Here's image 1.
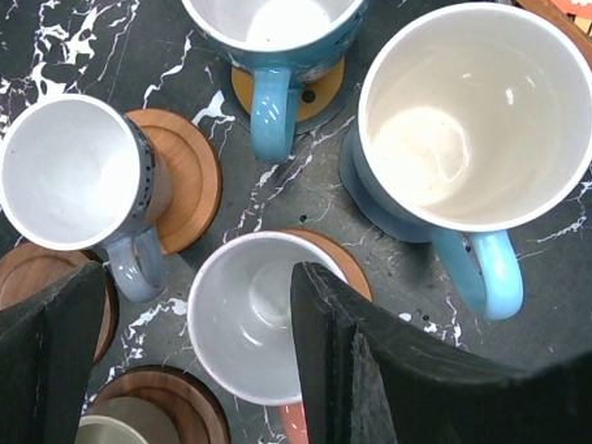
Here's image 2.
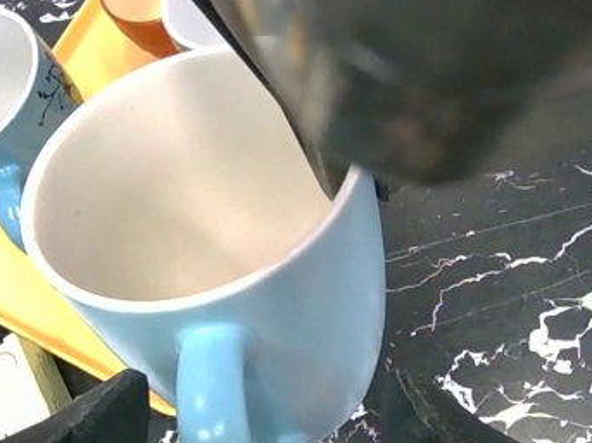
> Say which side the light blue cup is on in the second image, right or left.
left
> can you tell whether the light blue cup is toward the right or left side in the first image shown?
right
